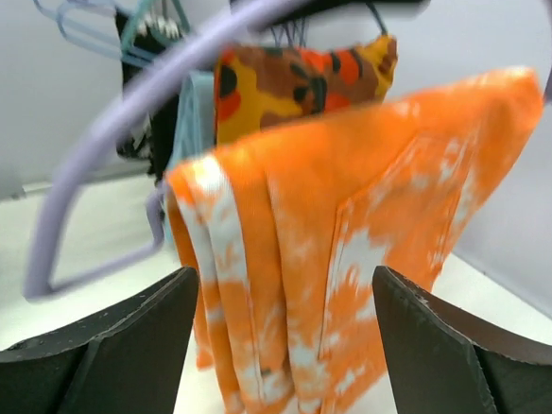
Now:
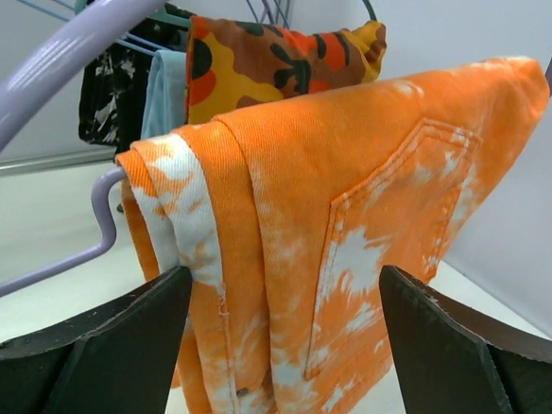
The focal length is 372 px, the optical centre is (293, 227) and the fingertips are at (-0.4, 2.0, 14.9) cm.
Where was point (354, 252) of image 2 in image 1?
[360, 249]
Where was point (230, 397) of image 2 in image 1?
[255, 376]
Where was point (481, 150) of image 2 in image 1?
[478, 157]
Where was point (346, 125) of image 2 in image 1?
[349, 143]
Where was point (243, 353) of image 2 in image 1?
[265, 337]
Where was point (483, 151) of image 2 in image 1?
[480, 158]
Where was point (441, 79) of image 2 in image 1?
[438, 98]
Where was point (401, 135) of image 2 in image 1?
[398, 149]
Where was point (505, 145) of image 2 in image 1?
[501, 151]
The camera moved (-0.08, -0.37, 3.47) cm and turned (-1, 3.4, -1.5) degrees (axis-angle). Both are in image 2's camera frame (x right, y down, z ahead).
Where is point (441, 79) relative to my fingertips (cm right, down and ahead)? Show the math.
In image 1: (438, 98)
Lens distortion: small
With the camera's turn undone = (438, 98) rotated by (1, -3.4, 1.5) degrees = (417, 97)
Parallax in x = 417 - 441 = -24 px
Pixels from centre = 417 - 293 = 124 px
Depth = (focal length * move right - pixels from centre * move ahead) / parallax = (372 * (-0.08) - 124 * 3.47) / (-24) = (-29.76 - 430.28) / (-24) = -460.04 / (-24) = 19.2 cm
Right of the camera = (x - centre x) * depth / focal length = (441 - 293) * 19.2 / 372 = 7.6 cm
Down from the camera = (y - centre y) * depth / focal length = (79 - 227) * 19.2 / 372 = -7.6 cm
Offset = (right, down, depth) - fingertips = (7.6, -7.6, 19.2) - (-0.4, 2.0, 14.9) = (8.0, -9.6, 4.3) cm
Would the fingertips close on that exact spot? no
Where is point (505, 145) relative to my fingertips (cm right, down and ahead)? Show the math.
In image 1: (501, 151)
Lens distortion: small
With the camera's turn undone = (501, 151) rotated by (1, -3.4, 1.5) degrees = (476, 152)
Parallax in x = 476 - 505 = -29 px
Pixels from centre = 476 - 293 = 183 px
Depth = (focal length * move right - pixels from centre * move ahead) / parallax = (372 * (-0.08) - 183 * 3.47) / (-29) = (-29.76 - 635.01) / (-29) = -664.77 / (-29) = 22.9 cm
Right of the camera ~ 13.2 cm
Down from the camera ~ -5.1 cm
Offset = (right, down, depth) - fingertips = (13.2, -5.1, 22.9) - (-0.4, 2.0, 14.9) = (13.6, -7.1, 8.0) cm
Would the fingertips close on that exact spot? no
